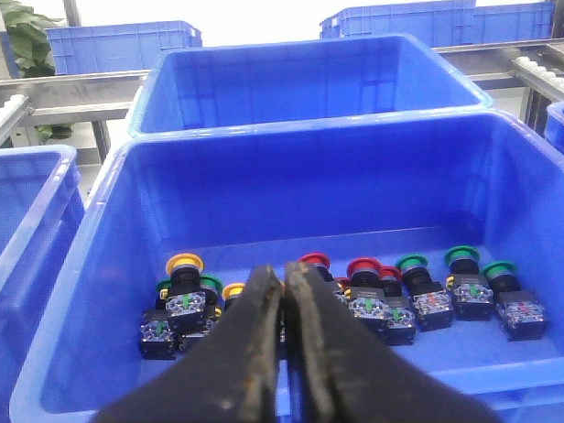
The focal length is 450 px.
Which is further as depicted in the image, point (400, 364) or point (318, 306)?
point (318, 306)

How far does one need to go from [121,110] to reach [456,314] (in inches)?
35.60

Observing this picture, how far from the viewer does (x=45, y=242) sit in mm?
384

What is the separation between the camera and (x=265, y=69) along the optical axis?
2.512 ft

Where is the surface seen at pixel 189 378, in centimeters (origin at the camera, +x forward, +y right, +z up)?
(6.8, -1.4, -2.5)

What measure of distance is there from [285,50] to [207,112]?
17.5 cm

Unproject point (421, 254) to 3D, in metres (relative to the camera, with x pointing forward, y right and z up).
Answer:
(0.498, 0.153, -0.047)

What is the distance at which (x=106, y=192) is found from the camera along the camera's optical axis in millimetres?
402

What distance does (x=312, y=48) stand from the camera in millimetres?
753

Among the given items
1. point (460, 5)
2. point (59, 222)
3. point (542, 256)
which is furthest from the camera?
point (460, 5)

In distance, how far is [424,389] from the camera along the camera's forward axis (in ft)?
0.212

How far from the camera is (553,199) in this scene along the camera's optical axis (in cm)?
41.4

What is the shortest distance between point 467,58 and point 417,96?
555 mm

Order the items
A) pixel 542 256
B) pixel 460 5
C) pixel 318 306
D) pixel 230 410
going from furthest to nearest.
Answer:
pixel 460 5 → pixel 542 256 → pixel 318 306 → pixel 230 410

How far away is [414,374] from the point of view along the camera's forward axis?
0.069m

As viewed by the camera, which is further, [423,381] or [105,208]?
[105,208]

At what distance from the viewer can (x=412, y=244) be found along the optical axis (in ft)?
1.833

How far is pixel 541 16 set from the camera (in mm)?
1784

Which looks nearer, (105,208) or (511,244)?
(105,208)

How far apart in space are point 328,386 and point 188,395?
0.066 ft

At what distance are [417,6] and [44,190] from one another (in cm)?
136.5

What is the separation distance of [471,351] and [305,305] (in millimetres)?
400

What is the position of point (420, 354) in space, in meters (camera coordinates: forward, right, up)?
(0.438, 0.132, -0.136)
